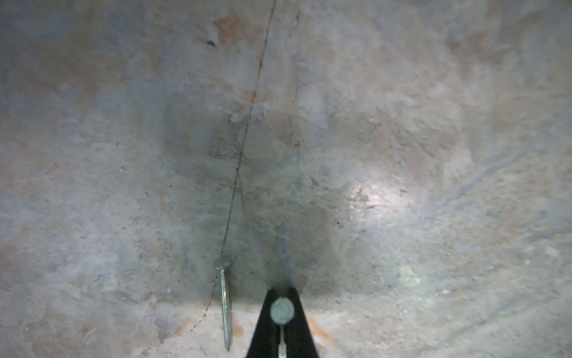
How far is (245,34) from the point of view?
0.06 meters

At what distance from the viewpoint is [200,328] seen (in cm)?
10.8

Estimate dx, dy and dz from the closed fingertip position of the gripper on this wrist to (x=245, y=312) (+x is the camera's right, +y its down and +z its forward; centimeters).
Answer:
(-1.8, 1.1, 0.6)

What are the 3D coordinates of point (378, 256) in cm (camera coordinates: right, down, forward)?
(4.1, 2.9, 8.5)

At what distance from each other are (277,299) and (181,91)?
8.6cm

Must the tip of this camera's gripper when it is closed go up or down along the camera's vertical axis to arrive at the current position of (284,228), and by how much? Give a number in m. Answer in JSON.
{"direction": "up", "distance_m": 0.033}

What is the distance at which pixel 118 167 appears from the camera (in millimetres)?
78

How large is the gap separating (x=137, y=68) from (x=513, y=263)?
0.16m

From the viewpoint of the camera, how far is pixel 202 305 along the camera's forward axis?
10.1 cm

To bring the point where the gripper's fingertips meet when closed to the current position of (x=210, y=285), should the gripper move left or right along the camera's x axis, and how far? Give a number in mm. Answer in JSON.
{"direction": "left", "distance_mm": 34}

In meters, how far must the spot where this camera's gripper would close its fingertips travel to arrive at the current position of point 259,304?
0.01

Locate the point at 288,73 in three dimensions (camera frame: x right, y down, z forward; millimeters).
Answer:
(2, -32, 63)

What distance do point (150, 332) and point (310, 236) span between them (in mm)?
105

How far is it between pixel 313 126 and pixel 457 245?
7.5cm

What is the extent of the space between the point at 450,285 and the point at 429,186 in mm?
48

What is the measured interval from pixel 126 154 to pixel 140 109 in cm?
1.8

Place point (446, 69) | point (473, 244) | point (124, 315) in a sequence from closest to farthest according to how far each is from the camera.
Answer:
1. point (446, 69)
2. point (473, 244)
3. point (124, 315)

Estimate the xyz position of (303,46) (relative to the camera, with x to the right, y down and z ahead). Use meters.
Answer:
(0.007, -0.038, 0.061)

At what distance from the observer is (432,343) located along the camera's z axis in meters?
0.10

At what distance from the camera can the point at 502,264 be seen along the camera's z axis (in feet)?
0.27

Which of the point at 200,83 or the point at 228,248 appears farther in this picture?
the point at 228,248

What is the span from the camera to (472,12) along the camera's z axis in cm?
5.6

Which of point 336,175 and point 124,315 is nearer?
point 336,175

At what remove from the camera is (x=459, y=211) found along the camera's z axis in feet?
0.25

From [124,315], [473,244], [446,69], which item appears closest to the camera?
[446,69]

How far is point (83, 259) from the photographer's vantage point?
95 mm

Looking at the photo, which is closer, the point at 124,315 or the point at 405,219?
the point at 405,219
